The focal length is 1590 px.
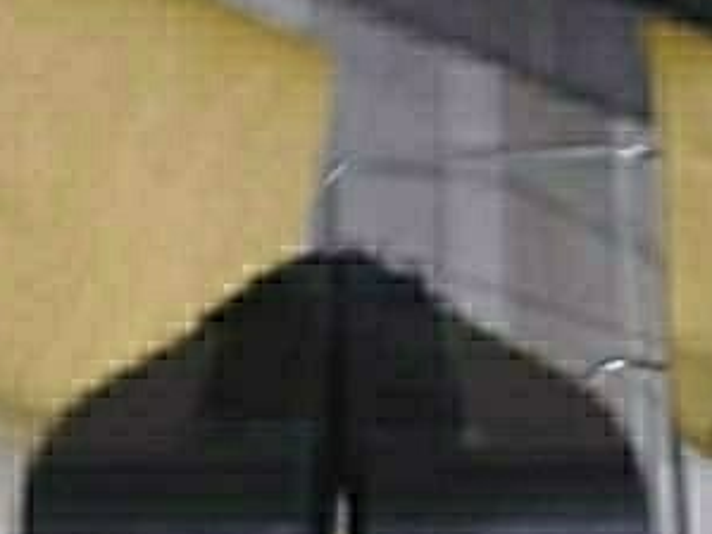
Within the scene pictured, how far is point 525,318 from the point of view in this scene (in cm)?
165.9

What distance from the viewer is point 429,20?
1.724 m

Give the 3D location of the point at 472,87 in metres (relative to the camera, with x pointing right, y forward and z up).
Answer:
(0.128, 1.734, 0.197)

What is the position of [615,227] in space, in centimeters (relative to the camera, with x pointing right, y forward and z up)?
(28.9, 177.3, 4.4)

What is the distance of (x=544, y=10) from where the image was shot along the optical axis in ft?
6.004

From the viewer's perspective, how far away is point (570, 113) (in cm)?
179.8

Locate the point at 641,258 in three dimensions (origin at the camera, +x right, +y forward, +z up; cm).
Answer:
(31.9, 177.7, 1.0)

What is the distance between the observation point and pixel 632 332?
173.4cm

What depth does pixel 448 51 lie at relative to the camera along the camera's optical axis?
173.3cm

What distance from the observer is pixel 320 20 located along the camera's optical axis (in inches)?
64.72

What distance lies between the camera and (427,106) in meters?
1.692

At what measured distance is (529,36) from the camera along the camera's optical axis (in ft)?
5.910
